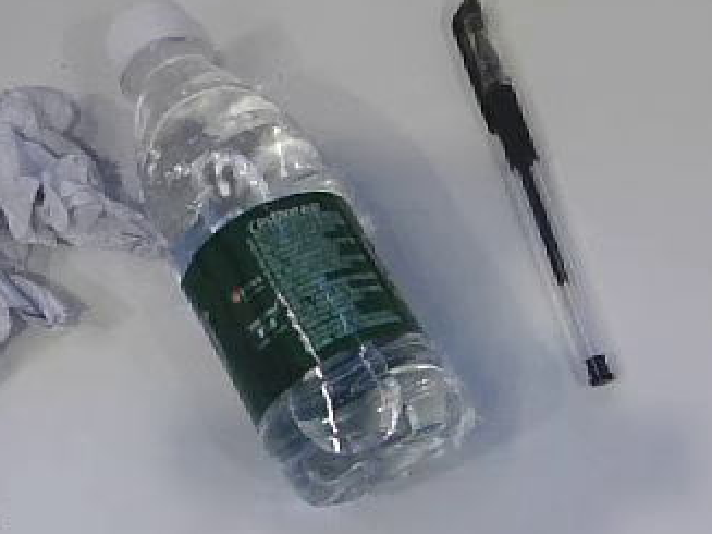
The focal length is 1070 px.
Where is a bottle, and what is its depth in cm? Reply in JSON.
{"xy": [353, 399], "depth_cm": 30.5}
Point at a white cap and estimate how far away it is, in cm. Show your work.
Position in the image: (146, 22)
Edges: (107, 45), (192, 18)
Size in pixels = √((192 - 107)² + (45 - 18)²) = 89 px
Real size ≈ 3.0 cm
Distance = focal length · real size / size in pixels = 1070 · 3.0 / 89 = 36.1 cm
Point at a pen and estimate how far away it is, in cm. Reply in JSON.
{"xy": [488, 81], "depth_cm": 37.8}
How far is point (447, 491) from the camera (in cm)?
35.3
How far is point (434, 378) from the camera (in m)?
0.317
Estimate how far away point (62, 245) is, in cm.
38.8
